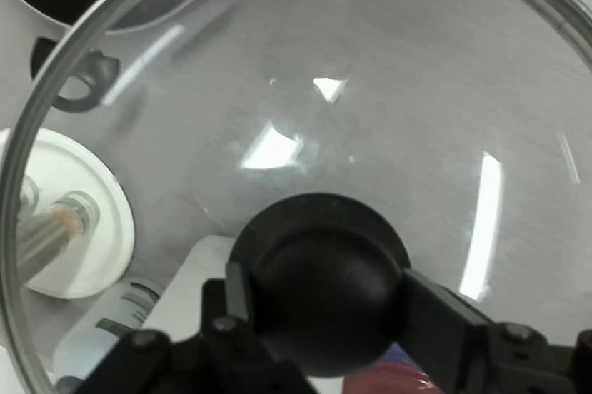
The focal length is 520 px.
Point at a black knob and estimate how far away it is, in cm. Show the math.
Location: (330, 267)
Endpoints: (302, 194), (350, 373)
Size in the image = sqrt((350 - 302)^2 + (373 - 194)^2) = 185 px
Actual size: about 6.0 cm
Depth = focal length * actual size / size in the image = 520 * 6.0 / 185 = 16.9 cm
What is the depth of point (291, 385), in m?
0.10
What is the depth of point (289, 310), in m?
0.15
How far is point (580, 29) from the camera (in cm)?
17.4
